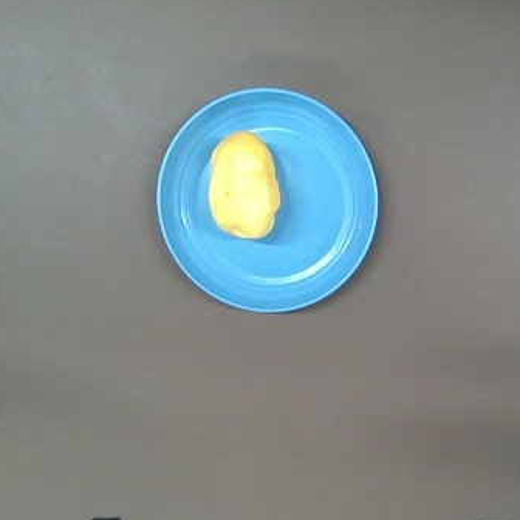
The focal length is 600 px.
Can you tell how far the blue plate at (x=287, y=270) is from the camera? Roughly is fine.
57 centimetres

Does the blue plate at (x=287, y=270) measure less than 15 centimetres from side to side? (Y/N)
N

